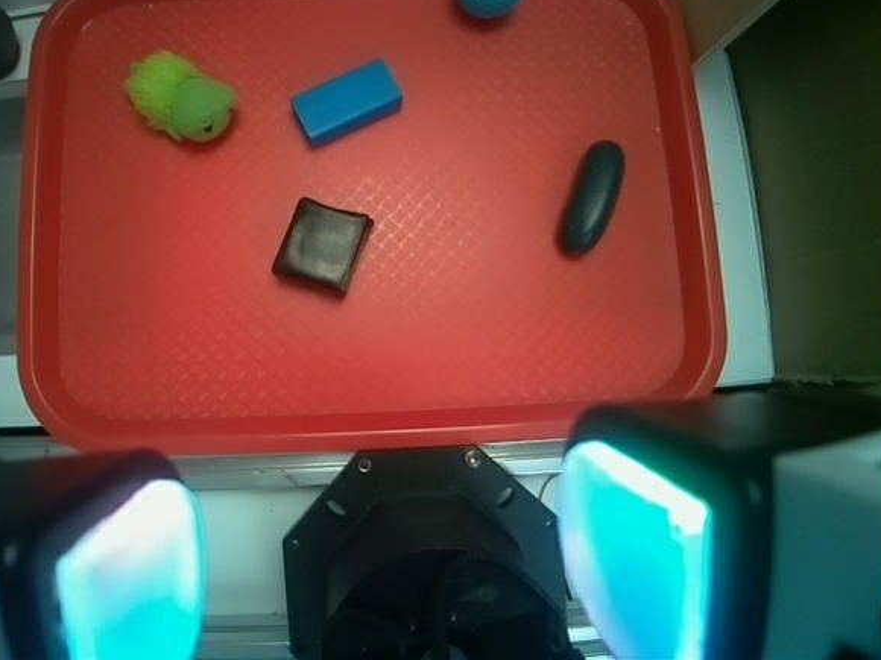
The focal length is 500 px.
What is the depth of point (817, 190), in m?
0.257
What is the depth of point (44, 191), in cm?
28.1
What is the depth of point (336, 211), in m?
0.267
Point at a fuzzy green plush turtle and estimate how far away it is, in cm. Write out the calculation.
Position in the image: (184, 105)
Endpoints: (131, 75), (228, 123)
Span in the image = √((228 - 131)² + (123 - 75)²) = 108 px
True span ≈ 6.1 cm
Depth = focal length × true span / span in the image = 500 × 6.1 / 108 = 28.2 cm
